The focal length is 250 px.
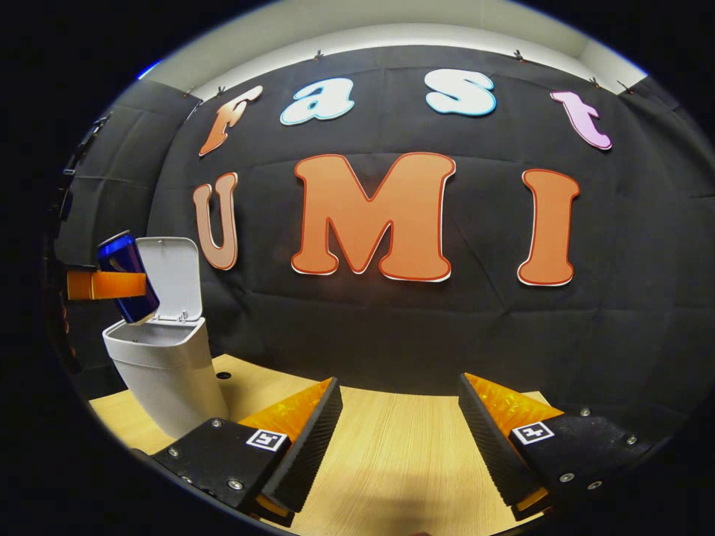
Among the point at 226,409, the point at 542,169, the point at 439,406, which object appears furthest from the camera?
the point at 439,406

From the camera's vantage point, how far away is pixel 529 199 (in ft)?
1.279

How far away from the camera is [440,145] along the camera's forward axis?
1.431ft

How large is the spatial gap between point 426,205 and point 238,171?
0.548 meters

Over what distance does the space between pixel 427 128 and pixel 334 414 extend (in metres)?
0.591

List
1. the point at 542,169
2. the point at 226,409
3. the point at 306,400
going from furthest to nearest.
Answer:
the point at 226,409 > the point at 542,169 > the point at 306,400

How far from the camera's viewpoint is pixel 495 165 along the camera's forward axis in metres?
0.404

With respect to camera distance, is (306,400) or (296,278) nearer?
(306,400)

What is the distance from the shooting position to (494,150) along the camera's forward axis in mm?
402

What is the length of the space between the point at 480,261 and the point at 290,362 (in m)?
0.593

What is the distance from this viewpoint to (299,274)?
0.553m

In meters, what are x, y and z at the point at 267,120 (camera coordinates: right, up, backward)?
(-0.302, 0.518, -0.568)

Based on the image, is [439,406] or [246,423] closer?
[246,423]

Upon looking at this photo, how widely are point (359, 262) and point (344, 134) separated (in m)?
0.360

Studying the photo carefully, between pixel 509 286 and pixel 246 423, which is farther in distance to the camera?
pixel 509 286

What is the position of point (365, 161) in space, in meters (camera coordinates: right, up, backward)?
(0.010, 0.269, -0.481)

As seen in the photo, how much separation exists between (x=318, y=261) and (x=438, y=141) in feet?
1.339

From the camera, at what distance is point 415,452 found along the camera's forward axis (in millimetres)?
325

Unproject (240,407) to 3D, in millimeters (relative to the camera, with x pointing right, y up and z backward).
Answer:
(-312, -389, -450)

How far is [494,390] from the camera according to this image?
9.8 centimetres

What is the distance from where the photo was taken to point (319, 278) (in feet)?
1.769

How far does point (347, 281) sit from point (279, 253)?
191 mm

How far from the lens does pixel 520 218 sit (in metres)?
0.400
